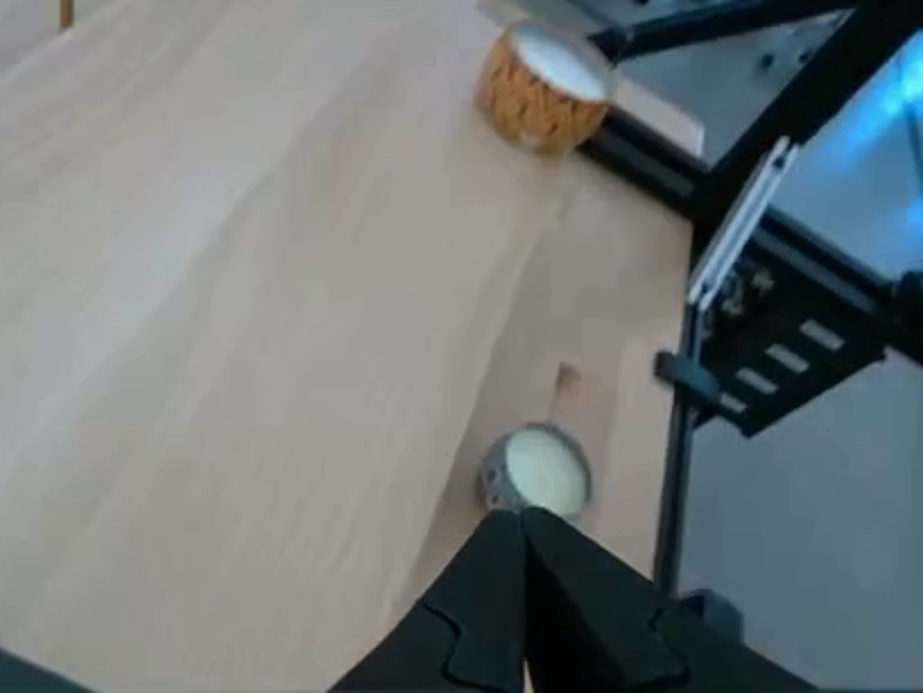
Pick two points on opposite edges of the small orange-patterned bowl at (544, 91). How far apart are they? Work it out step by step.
Real size: about 6.0 cm
Edge pixels: (487, 63), (603, 114)
Apparent size = sqrt((603 - 487)^2 + (114 - 63)^2) = 127 px
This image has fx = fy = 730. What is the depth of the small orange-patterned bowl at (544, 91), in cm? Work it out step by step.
Depth = focal length * real size / apparent size = 730 * 6.0 / 127 = 34.5 cm
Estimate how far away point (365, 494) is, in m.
0.22
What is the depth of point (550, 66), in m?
0.34
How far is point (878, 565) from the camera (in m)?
1.86
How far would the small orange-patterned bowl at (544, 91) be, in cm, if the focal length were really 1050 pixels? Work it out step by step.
Depth = focal length * real size / apparent size = 1050 * 6.0 / 127 = 49.6 cm
